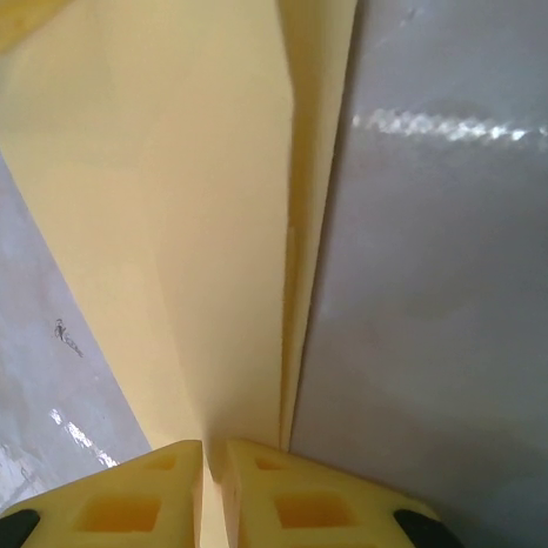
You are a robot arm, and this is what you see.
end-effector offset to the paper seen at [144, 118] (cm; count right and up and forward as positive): (-1.3, 6.4, 1.5)
